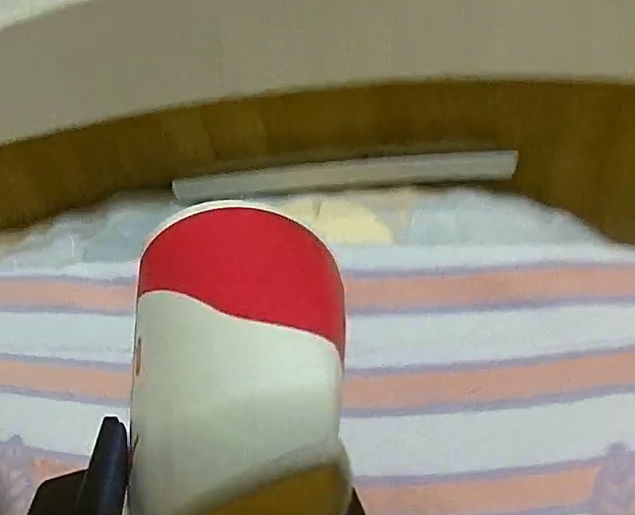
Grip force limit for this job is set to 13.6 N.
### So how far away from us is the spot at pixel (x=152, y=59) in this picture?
Approximately 16.8 cm.

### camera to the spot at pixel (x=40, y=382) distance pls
Approximately 17.3 cm.

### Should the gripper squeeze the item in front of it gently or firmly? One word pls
Gently

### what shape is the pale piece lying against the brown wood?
It's a long, thin, straight strip.

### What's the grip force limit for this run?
The grip force limit is 13.6 N.

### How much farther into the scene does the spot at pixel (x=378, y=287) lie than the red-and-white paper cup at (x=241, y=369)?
Approximately 10.3 cm.

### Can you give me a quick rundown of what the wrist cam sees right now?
A cup with a red band, a white body and some yellow near the bottom fills much of the foreground, with black gripper parts at the lower edge. Behind it is a cloth with orange, white and purple stripes. Farther back there's a brown wooden border with a pale strip lying along it.

